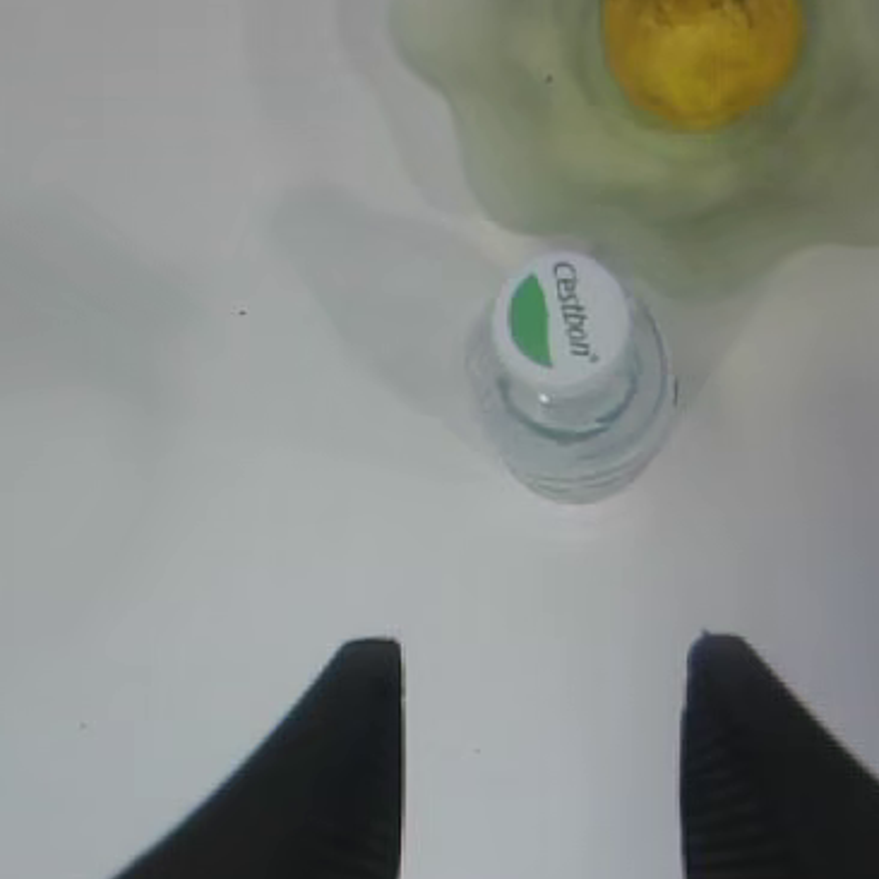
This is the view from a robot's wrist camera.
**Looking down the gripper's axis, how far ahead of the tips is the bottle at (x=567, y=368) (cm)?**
14.6 cm

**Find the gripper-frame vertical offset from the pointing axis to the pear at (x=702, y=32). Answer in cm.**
4.9 cm up

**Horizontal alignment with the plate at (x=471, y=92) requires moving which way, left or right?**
Left

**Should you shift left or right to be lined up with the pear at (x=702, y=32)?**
Right

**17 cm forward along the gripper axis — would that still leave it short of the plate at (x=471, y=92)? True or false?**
True

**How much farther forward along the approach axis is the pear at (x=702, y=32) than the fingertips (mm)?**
314 mm

